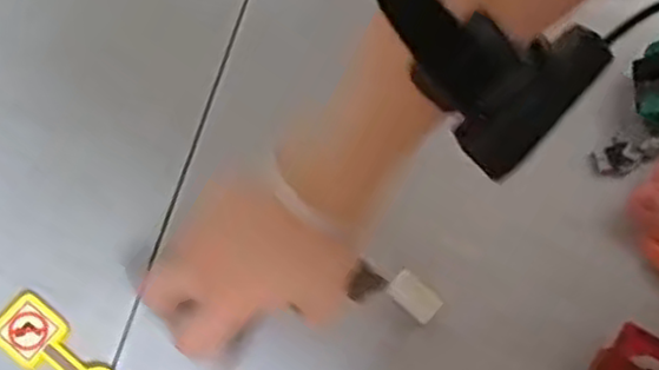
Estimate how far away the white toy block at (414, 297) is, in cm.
48.8
